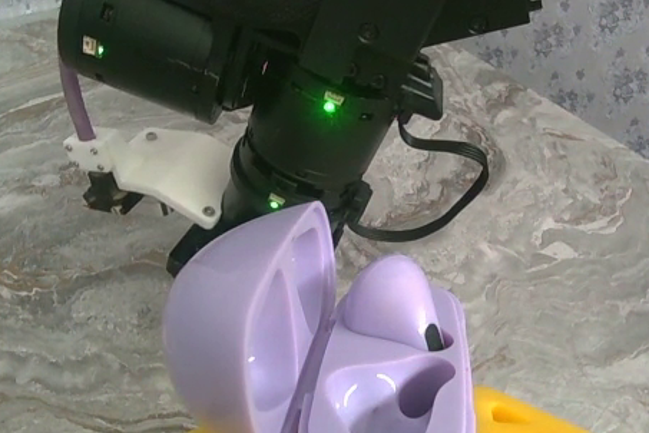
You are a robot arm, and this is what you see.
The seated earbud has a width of 13 mm.
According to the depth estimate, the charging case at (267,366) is 69 mm from the camera.
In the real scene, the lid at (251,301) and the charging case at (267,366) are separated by 12 mm, point to point.
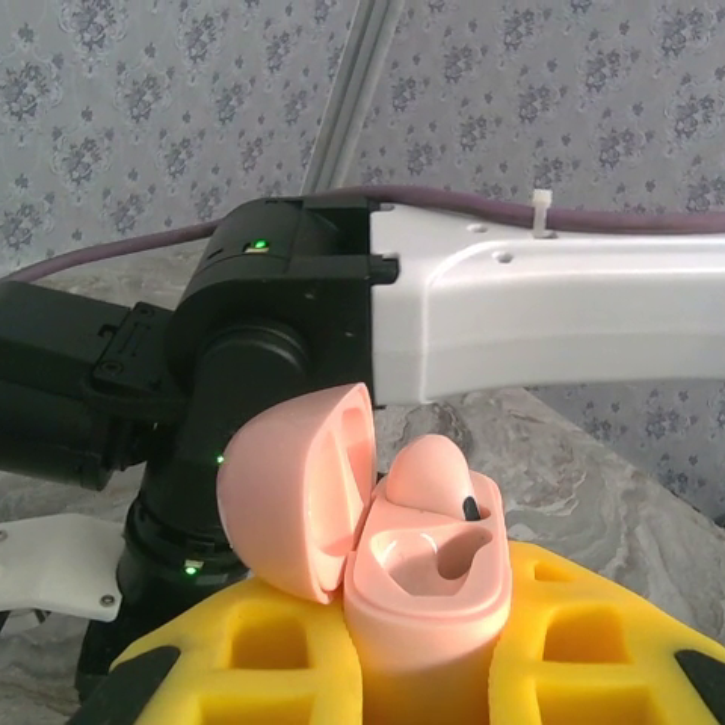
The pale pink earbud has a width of 12 mm.
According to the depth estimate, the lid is 65 mm from the camera.
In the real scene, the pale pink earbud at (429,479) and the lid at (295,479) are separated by 27 mm, point to point.
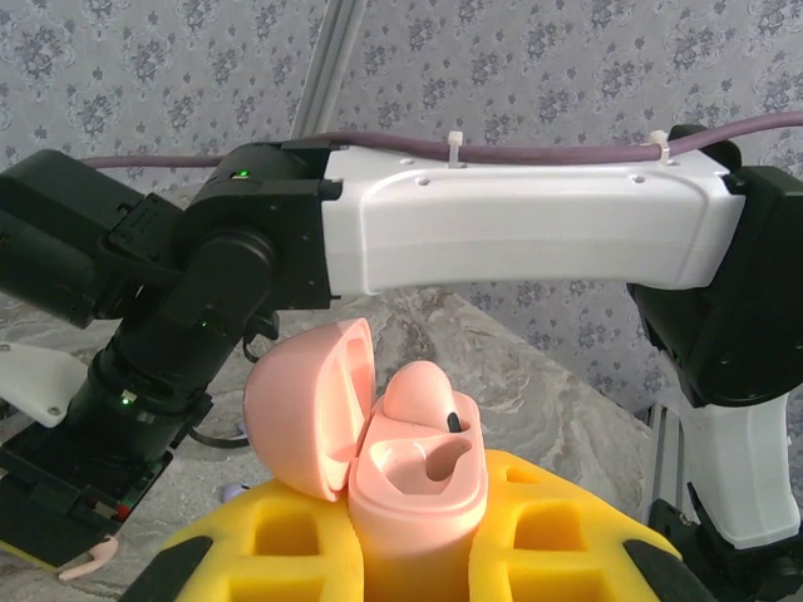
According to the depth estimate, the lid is 67 mm from the camera.
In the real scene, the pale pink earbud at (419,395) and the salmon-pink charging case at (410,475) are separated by 15 mm, point to point.
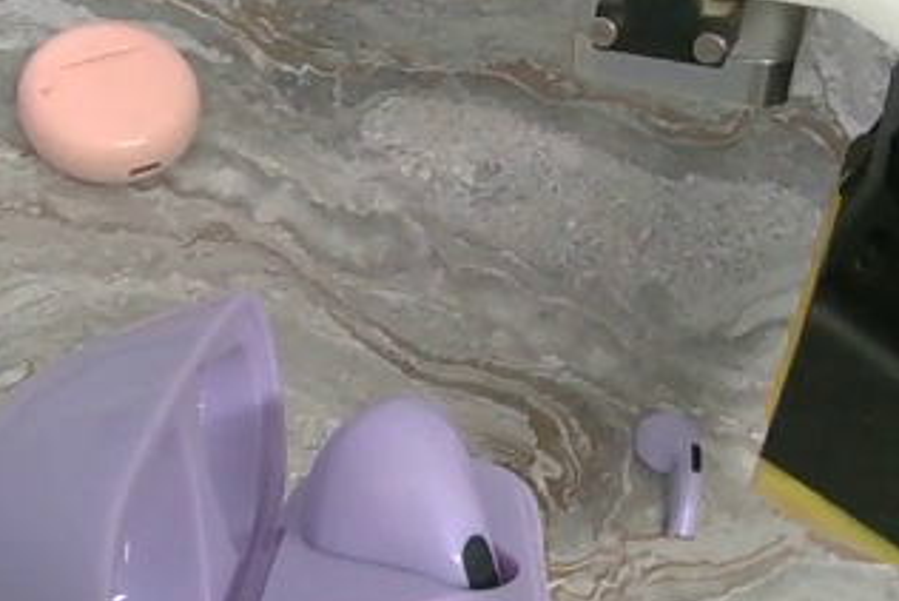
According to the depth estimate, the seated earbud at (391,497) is 79 mm from the camera.
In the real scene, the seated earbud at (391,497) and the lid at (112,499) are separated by 24 mm, point to point.
